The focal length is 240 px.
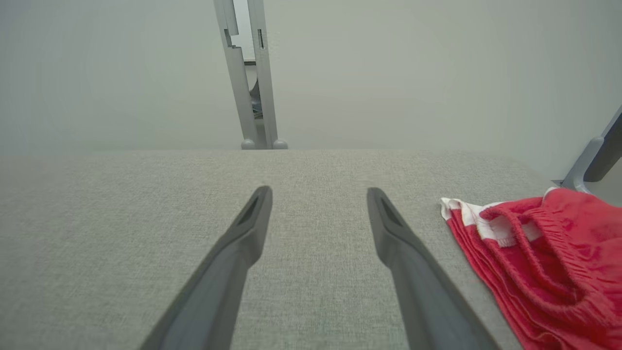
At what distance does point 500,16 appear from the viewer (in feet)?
1.588

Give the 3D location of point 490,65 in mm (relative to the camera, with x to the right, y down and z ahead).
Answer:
(413, -249, 539)

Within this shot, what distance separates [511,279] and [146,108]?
2.487 feet

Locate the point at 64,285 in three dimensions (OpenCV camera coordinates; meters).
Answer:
(-0.188, 0.085, 0.173)

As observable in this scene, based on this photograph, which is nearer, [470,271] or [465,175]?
[470,271]

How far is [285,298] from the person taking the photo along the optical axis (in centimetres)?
16.6

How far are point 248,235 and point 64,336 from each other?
0.576ft

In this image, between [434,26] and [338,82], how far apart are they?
0.229 metres

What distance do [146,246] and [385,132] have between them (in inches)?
22.61

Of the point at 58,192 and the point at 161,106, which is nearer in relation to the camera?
the point at 58,192

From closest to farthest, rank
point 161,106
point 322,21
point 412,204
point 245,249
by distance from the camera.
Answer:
1. point 245,249
2. point 412,204
3. point 322,21
4. point 161,106

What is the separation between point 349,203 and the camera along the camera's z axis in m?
0.245

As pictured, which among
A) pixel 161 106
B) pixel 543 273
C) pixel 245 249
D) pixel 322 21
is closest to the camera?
pixel 245 249

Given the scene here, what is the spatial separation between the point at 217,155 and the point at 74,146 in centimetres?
64.7

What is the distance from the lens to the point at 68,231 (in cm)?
21.7

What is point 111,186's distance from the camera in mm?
276

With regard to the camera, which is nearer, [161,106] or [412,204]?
[412,204]

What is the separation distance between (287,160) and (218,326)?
0.270 m

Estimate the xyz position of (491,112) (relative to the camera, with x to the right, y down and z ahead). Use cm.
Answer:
(46.2, -15.7, 60.2)

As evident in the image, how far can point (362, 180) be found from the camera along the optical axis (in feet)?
0.920

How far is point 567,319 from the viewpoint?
0.448 ft

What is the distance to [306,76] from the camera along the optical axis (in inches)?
21.90

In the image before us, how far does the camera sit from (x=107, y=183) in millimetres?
281
